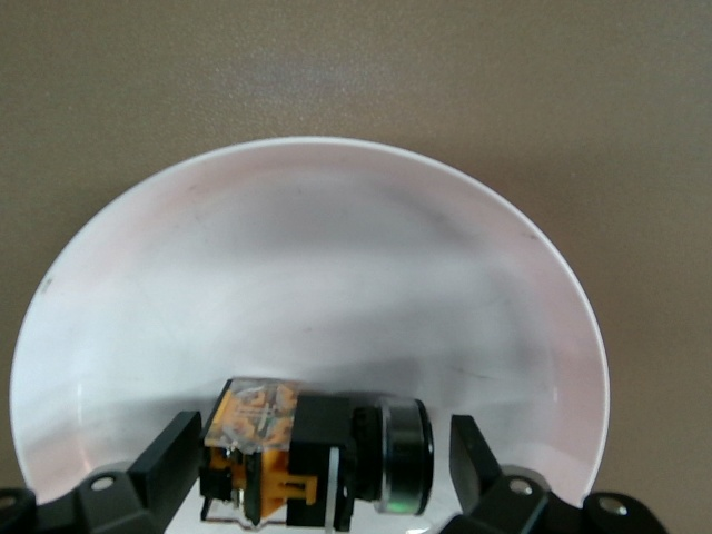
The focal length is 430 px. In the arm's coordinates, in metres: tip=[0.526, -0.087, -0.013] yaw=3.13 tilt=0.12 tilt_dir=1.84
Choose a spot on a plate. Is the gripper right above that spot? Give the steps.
Plate: pixel (332, 264)
Spot straight below the gripper: (330, 425)
Offset right in the picture ≈ 0.003 m
Offset up in the picture ≈ 0.065 m
Picture right, in the arm's axes = (cos(yaw), sin(yaw)) = (cos(3.13), sin(3.13)) = (-1.000, 0.012)
Picture up, in the arm's axes = (-sin(yaw), cos(yaw)) = (-0.012, -1.000)
Move = offset right × picture right + offset up × picture up = 0.003 × (-1.000, 0.012) + 0.065 × (-0.012, -1.000) = (-0.004, -0.065) m
Target = tip + move = (0.526, -0.087) + (-0.004, -0.065) = (0.522, -0.152) m
Distance to move = √((-0.004)² + (-0.065)²) = 0.065 m
Lined up (within 0.02 m)? 0.065 ≥ 0.02, so no
